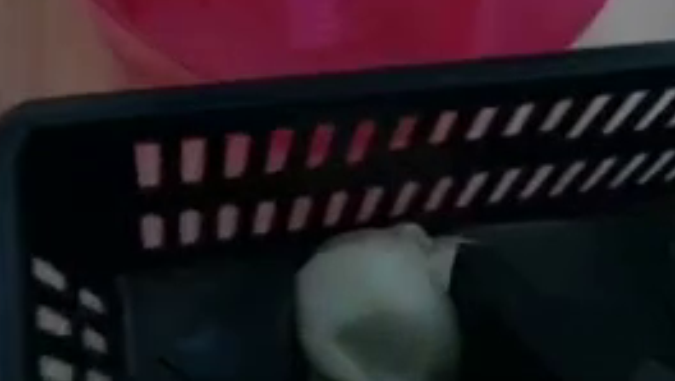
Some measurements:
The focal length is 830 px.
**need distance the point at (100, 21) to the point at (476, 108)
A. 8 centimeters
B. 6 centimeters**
A.

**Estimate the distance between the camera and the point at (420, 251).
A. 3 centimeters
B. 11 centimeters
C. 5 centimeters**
B.

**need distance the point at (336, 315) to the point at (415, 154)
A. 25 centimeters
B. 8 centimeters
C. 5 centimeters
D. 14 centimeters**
C.

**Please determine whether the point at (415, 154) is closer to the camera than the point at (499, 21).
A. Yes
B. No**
A.

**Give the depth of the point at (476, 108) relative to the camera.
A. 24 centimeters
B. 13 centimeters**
B.

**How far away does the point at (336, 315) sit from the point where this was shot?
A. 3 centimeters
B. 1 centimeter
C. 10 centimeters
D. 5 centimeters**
C.

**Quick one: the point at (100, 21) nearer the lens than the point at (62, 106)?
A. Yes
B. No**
B.

